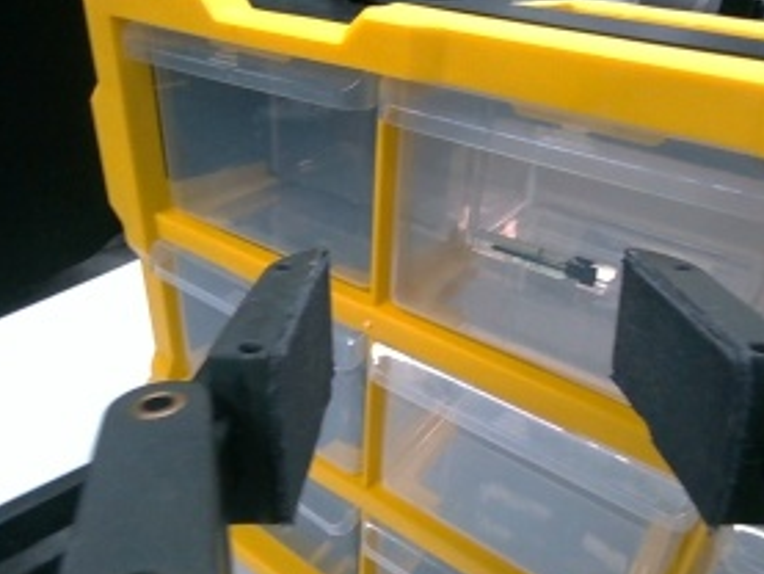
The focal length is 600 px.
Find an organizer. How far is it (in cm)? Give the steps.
Location: (555, 500)
Edge pixels: (388, 429), (669, 558)
Size in pixels = √((669 − 388)² + (558 − 429)²) = 309 px
True size ≈ 11.0 cm
Depth = focal length × true size ÷ size in pixels = 600 × 11.0 ÷ 309 = 21.4 cm
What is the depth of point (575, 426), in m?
0.18
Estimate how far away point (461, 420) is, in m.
0.20
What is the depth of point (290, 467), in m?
0.08
